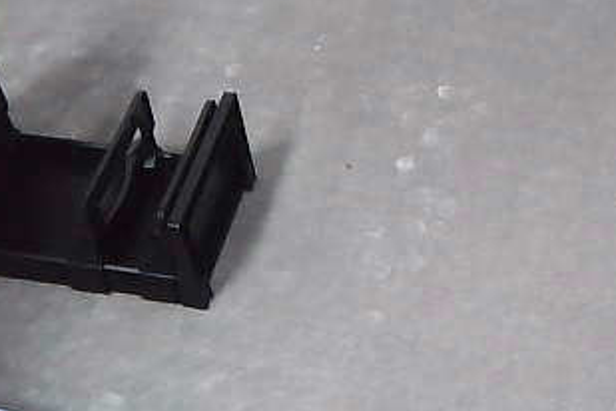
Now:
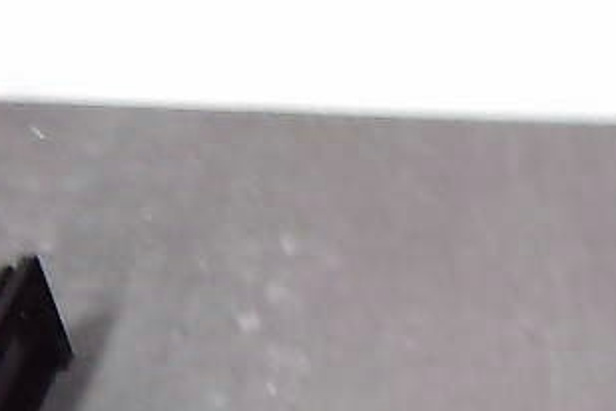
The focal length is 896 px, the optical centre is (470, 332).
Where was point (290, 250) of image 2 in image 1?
[444, 95]
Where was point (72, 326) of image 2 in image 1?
[255, 150]
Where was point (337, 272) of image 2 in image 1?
[486, 120]
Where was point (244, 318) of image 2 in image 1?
[401, 159]
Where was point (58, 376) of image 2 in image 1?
[245, 195]
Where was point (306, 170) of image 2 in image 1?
[462, 11]
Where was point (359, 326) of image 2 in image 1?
[502, 175]
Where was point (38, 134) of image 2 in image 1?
out of view
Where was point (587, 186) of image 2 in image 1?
out of view
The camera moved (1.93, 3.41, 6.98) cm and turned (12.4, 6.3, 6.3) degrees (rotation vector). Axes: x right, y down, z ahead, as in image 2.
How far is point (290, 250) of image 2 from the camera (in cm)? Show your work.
Same point in image 1: (444, 95)
Lens distortion: small
Without the rotation = (444, 95) rotated by (-12.4, -6.3, -6.3) degrees = (332, 302)
Shift in y = 302 - 250 = 52 px
Pixels from centre = 302 - 332 = -30 px
Depth = (focal length * move down - pixels from centre * move ahead) / shift = (896 * 3.41 - (-30) * 6.98) / 52 = (3055.36 - (-209.4)) / 52 = 3264.76 / 52 = 62.8 cm
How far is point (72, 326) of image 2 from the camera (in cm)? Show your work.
Same point in image 1: (255, 150)
Lens distortion: small
Without the rotation = (255, 150) rotated by (-12.4, -6.3, -6.3) degrees = (144, 374)
Shift in x = 144 - 72 = 72 px
Pixels from centre = 144 - 470 = -326 px
Depth = (focal length * move right - pixels from centre * move ahead) / shift = (896 * 1.93 - (-326) * 6.98) / 72 = (1729.28 - (-2275.48)) / 72 = 4004.76 / 72 = 55.6 cm
